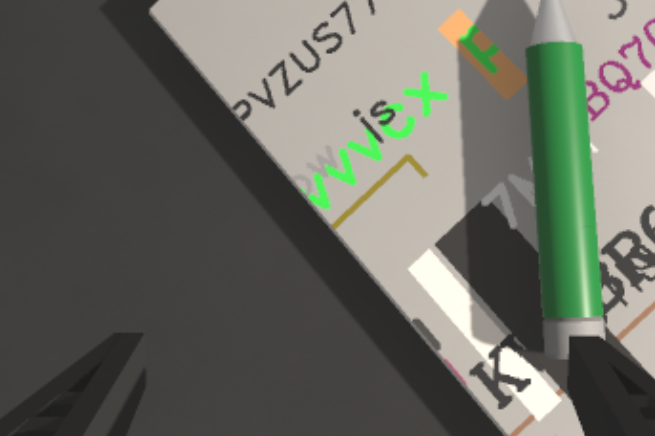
Distance the end effector must still advance to come level with the marker? A rough figure will do.
Around 100 mm to go.
how far is the spot at pixel (23,243) in front of gripper along the direction its pointing
A rough figure will do.
159 mm in the pointing direction.
Which way must you shift to be aligned with the marker: left or right?
The answer is right.
Tool tip moves 100 mm along its heading. Still short of the spot at pixel (321,299) afterwards?
Yes
Operator check: the spot at pixel (321,299) left or right of TCP?
Left.
